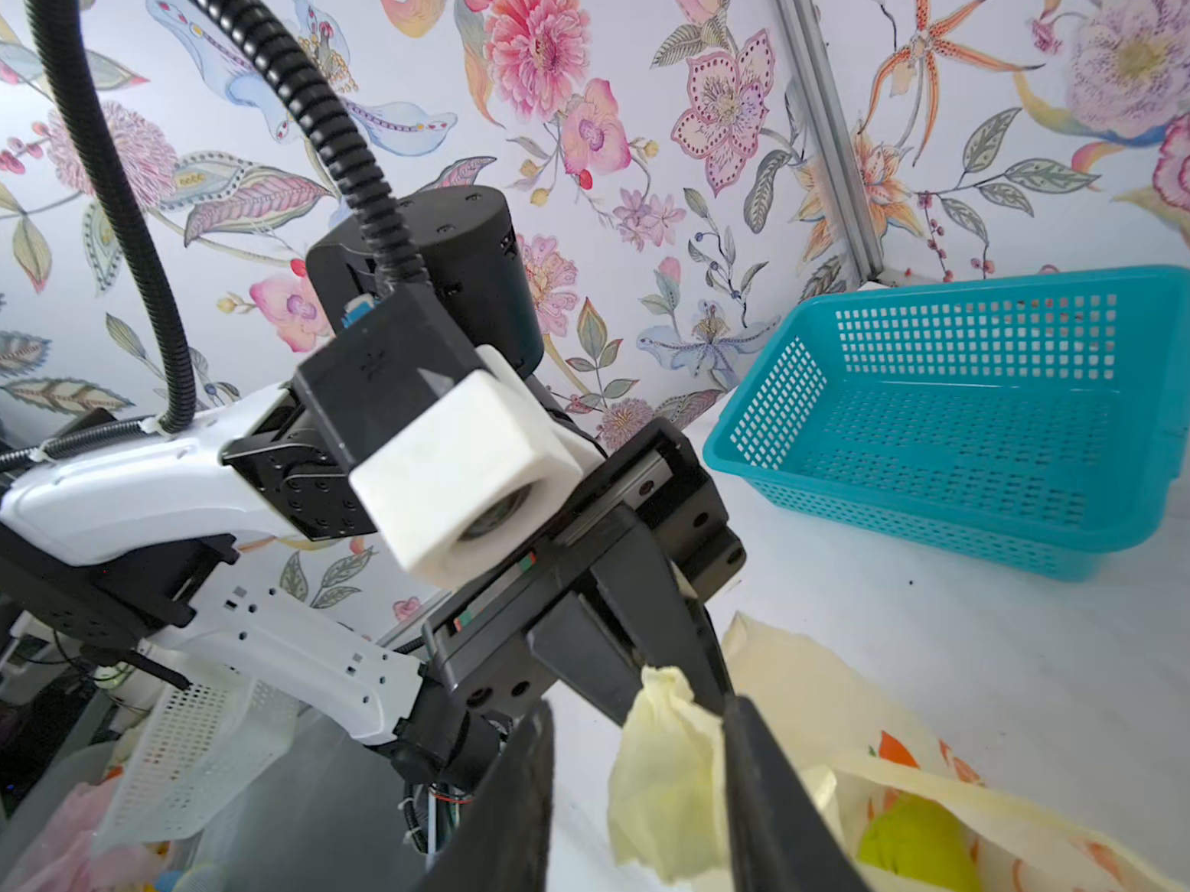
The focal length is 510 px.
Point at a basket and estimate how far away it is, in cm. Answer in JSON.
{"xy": [973, 420], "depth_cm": 53.0}
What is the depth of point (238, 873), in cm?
65.6
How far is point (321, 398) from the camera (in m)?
0.09
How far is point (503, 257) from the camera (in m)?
0.17
